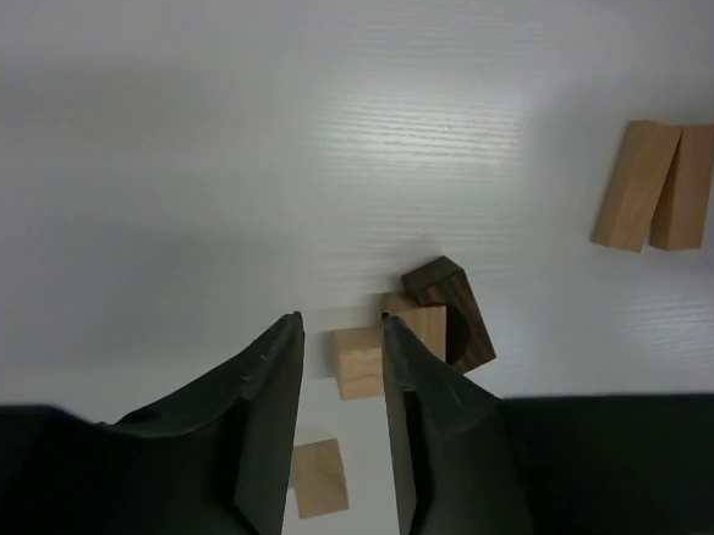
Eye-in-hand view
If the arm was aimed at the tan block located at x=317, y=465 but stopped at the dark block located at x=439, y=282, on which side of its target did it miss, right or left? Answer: Right.
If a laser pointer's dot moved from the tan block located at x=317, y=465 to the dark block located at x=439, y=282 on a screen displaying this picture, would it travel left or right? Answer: Right.
